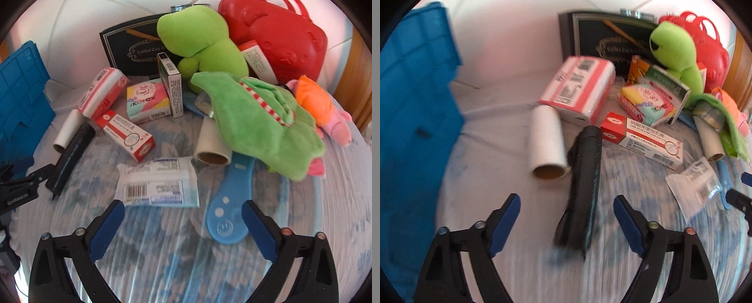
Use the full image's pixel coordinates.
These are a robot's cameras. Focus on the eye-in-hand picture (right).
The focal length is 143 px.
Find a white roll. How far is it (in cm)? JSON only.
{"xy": [546, 142], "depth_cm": 15.8}
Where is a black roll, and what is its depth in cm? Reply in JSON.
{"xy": [582, 186], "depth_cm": 13.9}
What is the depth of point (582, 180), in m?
0.143
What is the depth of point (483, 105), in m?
0.292
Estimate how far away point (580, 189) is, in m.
0.137
